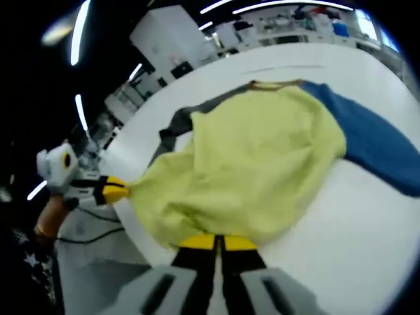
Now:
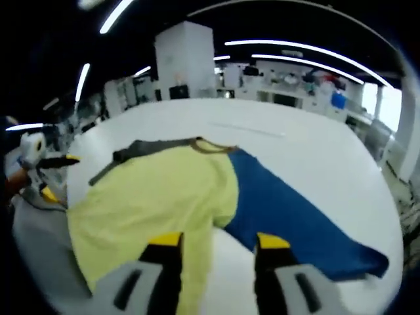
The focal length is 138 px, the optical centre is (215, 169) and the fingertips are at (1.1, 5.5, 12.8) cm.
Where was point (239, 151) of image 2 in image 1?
[305, 82]
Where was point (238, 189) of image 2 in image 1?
[333, 115]
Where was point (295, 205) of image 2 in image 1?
[379, 123]
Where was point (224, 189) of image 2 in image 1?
[321, 118]
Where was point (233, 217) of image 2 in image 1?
[346, 143]
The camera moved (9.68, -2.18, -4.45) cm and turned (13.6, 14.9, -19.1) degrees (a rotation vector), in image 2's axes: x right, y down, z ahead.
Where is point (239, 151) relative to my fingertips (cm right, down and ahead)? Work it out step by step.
Same point in image 1: (305, 82)
Lens distortion: too large to triangulate
Depth ≈ 33.1 cm
Right of the camera ≈ 5.7 cm
Down from the camera ≈ -4.5 cm
Offset = (right, down, depth) − fingertips = (5.7, -4.5, 33.1) − (1.1, 5.5, 12.8) = (4.6, -10.0, 20.3) cm
Between the fingers? no
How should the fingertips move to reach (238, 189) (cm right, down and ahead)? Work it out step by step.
Same point in image 1: (333, 115)
Lens distortion: too large to triangulate
Depth ≈ 23.0 cm
Right of the camera = (x − centre x) × depth ÷ focal length = (238 − 215) × 23.0 ÷ 138 = 3.8 cm
Down from the camera = (y − centre y) × depth ÷ focal length = (189 − 169) × 23.0 ÷ 138 = 3.3 cm
Offset = (right, down, depth) − fingertips = (3.8, 3.3, 23.0) − (1.1, 5.5, 12.8) = (2.7, -2.2, 10.2) cm
Between the fingers? no
